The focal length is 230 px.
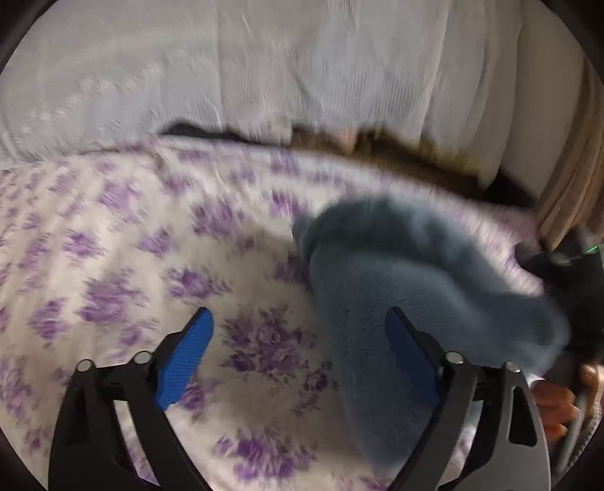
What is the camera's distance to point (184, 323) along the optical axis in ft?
0.579

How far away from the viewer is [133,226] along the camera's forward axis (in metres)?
0.231

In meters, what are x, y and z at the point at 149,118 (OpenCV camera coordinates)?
(-0.324, -0.283, 0.370)

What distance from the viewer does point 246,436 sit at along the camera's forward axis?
12.6 centimetres

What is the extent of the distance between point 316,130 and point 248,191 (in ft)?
0.865

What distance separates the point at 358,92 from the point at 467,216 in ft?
1.085

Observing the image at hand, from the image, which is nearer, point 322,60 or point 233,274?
point 233,274

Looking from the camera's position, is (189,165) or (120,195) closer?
(120,195)

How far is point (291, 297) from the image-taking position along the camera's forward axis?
21.9 centimetres

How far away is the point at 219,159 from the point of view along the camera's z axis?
1.104ft

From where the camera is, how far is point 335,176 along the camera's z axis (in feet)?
1.121

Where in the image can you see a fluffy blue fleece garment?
[396, 272]

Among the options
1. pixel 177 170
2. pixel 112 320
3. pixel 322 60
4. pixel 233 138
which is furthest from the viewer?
pixel 233 138

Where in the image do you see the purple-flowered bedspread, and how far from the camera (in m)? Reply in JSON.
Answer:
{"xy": [132, 246], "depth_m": 0.213}

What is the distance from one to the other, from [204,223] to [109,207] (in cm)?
14.3

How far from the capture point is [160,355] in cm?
7.1

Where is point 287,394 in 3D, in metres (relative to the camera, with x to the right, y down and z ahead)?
(-0.009, 0.112, 0.153)

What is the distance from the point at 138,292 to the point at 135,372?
0.155 m

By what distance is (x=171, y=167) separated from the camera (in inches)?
12.08
